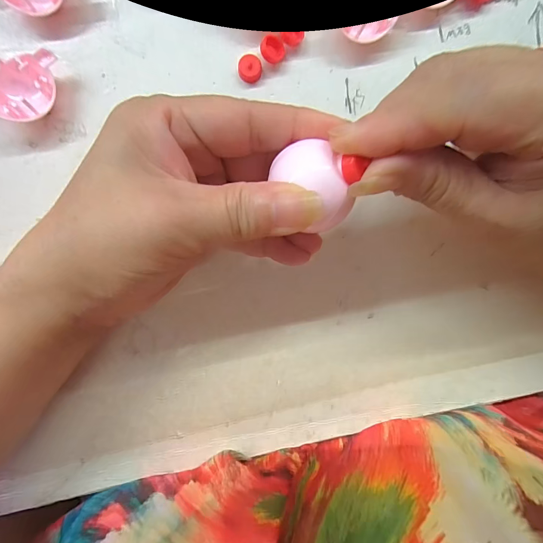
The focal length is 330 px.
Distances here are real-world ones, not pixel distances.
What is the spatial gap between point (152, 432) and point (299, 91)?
8.24 inches

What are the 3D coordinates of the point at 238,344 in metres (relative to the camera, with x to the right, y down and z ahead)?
(-0.019, 0.042, 0.188)

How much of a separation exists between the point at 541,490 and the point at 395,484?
64 mm

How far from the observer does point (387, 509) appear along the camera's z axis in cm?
15.8

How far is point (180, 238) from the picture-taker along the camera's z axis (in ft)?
0.349

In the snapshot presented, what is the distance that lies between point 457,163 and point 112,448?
0.738ft

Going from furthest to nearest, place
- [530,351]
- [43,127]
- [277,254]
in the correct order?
[530,351] → [43,127] → [277,254]

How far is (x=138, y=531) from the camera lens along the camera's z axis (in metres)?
0.154

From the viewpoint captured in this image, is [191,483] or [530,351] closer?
[191,483]

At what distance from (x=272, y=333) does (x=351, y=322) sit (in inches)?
1.83

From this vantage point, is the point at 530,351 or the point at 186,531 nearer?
the point at 186,531

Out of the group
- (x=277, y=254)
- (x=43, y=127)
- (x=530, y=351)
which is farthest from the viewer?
(x=530, y=351)

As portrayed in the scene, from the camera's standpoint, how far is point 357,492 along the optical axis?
0.537 feet

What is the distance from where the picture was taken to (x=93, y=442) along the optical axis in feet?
0.622

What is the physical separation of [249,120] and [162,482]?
0.187 m

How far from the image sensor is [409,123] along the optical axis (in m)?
0.099

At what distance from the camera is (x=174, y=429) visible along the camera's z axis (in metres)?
0.191

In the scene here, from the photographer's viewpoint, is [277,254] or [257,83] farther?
[257,83]

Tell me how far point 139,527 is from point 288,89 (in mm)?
232

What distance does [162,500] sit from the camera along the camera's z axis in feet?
0.544

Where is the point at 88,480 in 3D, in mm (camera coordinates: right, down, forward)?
(-107, 122, 191)

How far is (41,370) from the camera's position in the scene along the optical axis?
0.132 m

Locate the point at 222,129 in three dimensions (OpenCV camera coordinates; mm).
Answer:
(-17, -51, 116)
